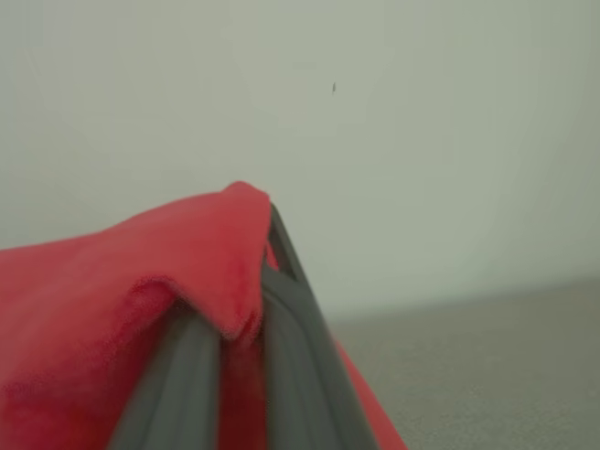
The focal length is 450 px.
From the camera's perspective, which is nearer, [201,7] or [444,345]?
[201,7]

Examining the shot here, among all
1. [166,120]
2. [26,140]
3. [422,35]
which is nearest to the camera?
[26,140]

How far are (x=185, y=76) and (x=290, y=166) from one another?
5.12 inches

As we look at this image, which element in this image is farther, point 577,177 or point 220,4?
point 577,177

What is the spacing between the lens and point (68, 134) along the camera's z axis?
0.30 meters

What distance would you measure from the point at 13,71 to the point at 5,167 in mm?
73

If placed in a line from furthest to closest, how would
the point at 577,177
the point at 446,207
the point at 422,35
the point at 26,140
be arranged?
the point at 577,177, the point at 446,207, the point at 422,35, the point at 26,140

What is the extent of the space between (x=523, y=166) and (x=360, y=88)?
0.26 metres

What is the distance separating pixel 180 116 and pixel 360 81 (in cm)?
15.7

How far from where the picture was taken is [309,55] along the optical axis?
0.35 meters

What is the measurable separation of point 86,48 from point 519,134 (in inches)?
17.38

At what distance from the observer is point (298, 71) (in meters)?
0.36

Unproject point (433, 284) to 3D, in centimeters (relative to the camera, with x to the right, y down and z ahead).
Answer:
(16.3, 7.3, 60.7)

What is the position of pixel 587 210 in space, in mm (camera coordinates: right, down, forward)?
(378, -21, 670)

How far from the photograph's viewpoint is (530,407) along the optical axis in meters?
0.40

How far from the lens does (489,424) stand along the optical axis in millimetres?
367

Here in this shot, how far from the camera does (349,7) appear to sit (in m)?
0.35

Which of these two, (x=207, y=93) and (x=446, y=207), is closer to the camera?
(x=207, y=93)

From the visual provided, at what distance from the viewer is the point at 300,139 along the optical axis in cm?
39.8

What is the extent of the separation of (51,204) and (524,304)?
50.7cm

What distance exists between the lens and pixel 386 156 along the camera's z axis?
45.4cm

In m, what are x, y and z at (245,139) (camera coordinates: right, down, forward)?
(-0.045, -0.072, 0.374)

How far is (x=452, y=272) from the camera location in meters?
0.61
